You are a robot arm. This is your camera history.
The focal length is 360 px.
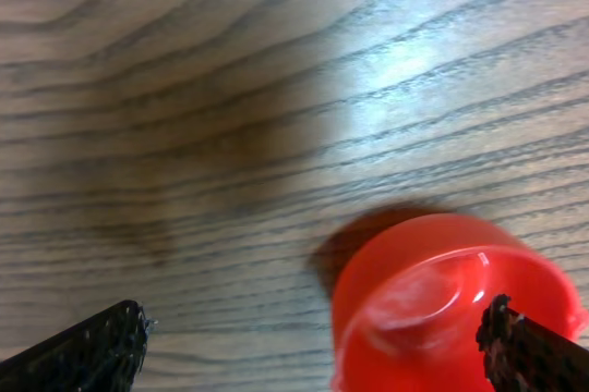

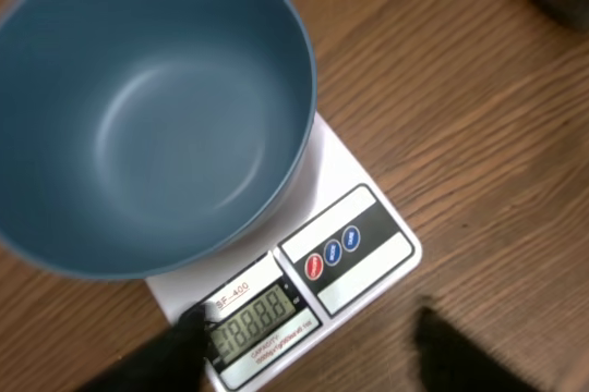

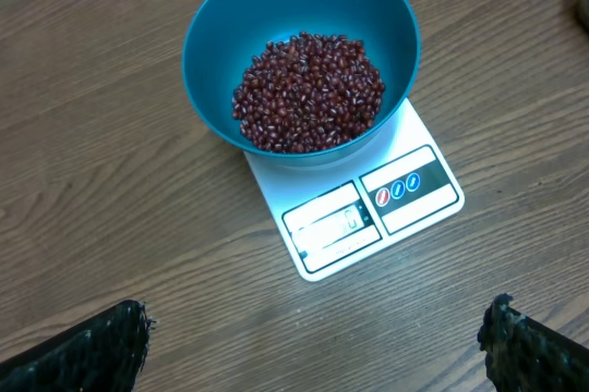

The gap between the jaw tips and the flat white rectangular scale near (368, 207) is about 21 cm.
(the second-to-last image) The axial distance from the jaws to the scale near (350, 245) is 11 cm.
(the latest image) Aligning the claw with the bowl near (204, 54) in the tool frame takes 9 cm to the left and 5 cm up.
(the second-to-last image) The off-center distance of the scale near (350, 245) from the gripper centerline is 2 cm to the right.
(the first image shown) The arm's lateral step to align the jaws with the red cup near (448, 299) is 4 cm to the right.
